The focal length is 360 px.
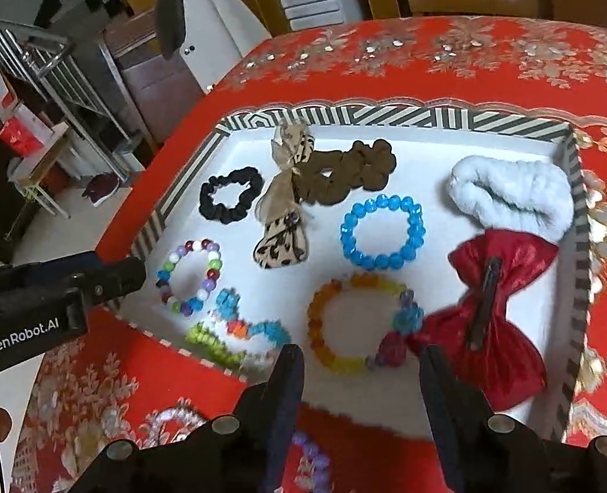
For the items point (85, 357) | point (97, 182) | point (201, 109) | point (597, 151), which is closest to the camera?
point (597, 151)

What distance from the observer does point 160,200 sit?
0.317 meters

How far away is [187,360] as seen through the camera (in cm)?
25.3

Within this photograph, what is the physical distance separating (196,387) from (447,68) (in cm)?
39.6

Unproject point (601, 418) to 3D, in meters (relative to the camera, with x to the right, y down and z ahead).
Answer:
(0.156, 0.093, 0.130)

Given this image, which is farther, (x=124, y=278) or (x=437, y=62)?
(x=437, y=62)

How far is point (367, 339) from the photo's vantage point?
21.1cm

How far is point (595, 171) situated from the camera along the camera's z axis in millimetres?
214

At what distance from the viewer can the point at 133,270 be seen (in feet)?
0.607

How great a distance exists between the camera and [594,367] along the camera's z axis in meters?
0.147

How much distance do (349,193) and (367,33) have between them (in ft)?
1.107

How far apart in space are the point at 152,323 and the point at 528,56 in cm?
47.8

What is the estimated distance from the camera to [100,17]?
8.245ft

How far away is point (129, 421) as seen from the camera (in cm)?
24.3

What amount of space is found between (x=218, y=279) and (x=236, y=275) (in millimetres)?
17

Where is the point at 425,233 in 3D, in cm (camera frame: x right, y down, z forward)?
(8.0, -0.9, 23.3)

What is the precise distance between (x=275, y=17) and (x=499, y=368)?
45.78 inches

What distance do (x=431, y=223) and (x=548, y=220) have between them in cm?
8.2

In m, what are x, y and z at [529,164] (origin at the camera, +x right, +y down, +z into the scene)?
(0.139, -0.054, 0.194)

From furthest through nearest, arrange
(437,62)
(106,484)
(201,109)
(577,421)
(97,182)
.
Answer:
(97,182), (201,109), (437,62), (577,421), (106,484)

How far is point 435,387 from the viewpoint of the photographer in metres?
0.092

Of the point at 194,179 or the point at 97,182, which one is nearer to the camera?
the point at 194,179

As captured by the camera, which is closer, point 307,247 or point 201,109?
point 307,247
